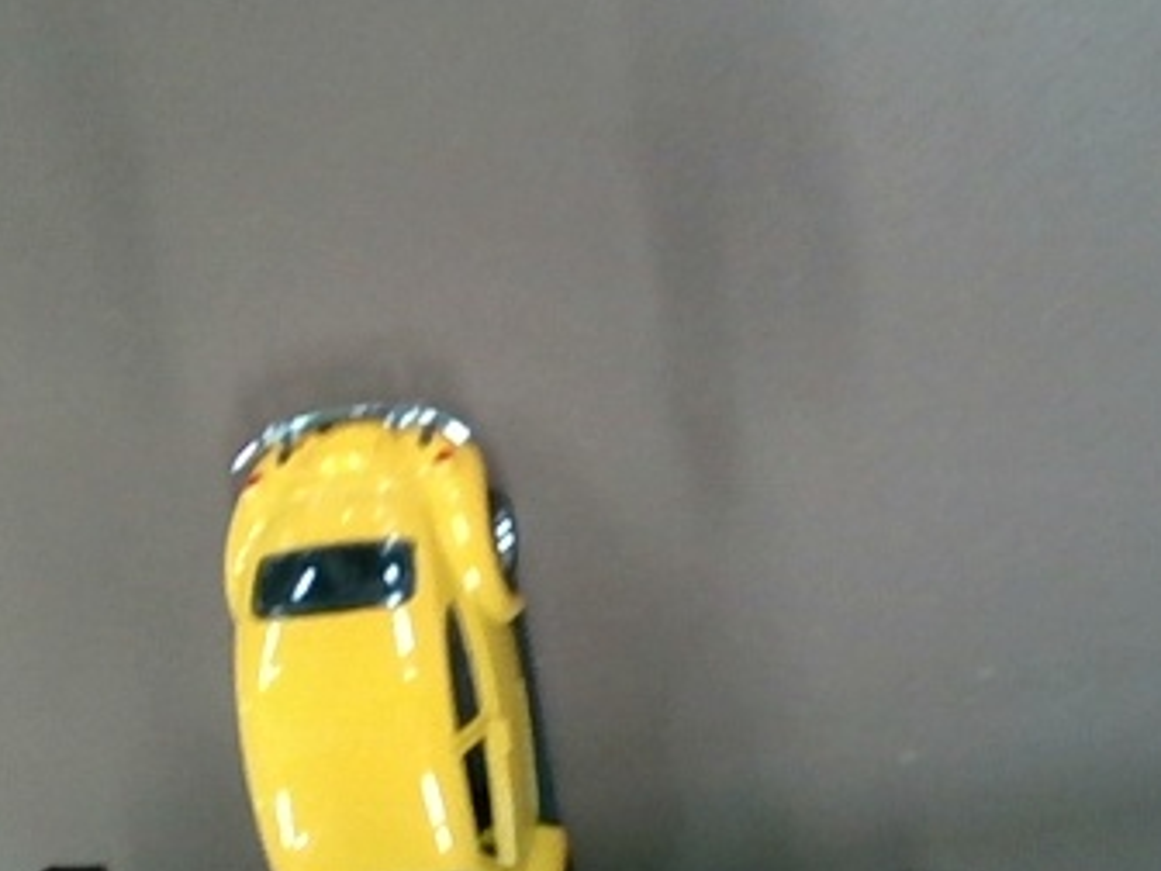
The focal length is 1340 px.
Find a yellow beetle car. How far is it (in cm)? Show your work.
Pixel: (385, 717)
Edge pixels: (244, 749), (530, 700)
Apparent size = sqrt((530 - 244)**2 + (749 - 700)**2) = 290 px
Real size ~ 4.7 cm
Depth = focal length * real size / apparent size = 1340 * 4.7 / 290 = 21.7 cm
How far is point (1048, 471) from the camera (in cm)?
22.7
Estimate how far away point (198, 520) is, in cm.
24.4
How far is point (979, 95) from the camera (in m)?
0.219
